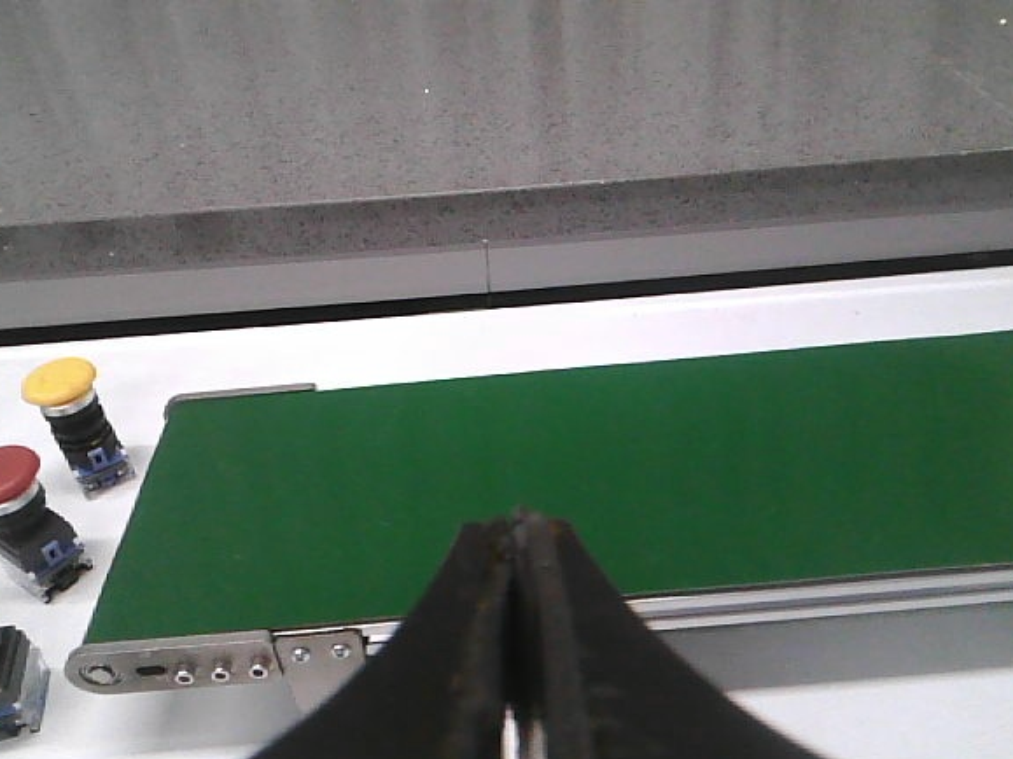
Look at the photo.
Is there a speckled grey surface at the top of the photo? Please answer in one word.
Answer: Yes
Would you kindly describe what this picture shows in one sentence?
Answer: A flat green surface with metal edging sits on a white table, with yellow-topped and red-topped black devices on the left and a blurry dark gripper in the foreground.
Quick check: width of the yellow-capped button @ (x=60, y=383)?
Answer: About 3.6cm.
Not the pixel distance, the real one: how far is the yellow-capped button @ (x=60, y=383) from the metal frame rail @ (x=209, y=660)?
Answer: About 20.6cm.
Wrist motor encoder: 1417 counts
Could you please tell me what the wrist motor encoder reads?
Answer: The wrist motor encoder reads 1417 counts.
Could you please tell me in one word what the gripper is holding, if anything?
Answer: Nothing
